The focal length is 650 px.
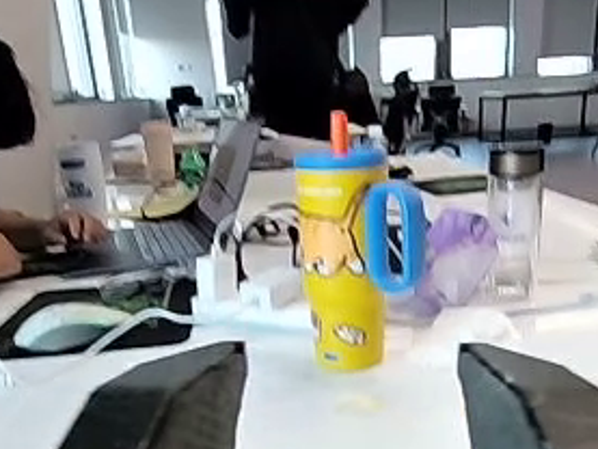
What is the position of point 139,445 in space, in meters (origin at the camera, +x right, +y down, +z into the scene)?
(-0.016, 0.022, 0.065)

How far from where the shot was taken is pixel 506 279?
31.22 inches

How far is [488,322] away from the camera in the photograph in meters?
0.676

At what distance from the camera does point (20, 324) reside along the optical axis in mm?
820

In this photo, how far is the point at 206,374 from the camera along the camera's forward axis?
81 mm

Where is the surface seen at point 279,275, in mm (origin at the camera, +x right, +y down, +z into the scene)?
(-22, 60, 761)

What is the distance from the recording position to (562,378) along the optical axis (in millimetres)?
74

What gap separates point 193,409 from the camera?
7.6cm

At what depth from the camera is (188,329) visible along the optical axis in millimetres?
768

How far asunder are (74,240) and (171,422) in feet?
3.836

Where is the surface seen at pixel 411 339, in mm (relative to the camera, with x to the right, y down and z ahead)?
(121, 125, 686)

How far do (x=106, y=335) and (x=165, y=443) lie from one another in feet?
2.287

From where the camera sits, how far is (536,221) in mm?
787

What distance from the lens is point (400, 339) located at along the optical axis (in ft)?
2.259
